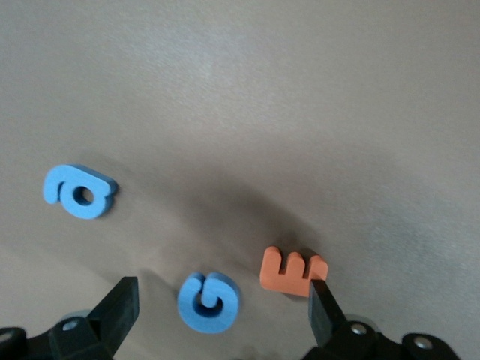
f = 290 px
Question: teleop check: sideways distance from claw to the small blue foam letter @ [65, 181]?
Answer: Left by 7.9 cm

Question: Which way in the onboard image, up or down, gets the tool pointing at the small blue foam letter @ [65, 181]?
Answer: Up

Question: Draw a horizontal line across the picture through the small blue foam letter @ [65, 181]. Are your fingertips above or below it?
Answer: Below

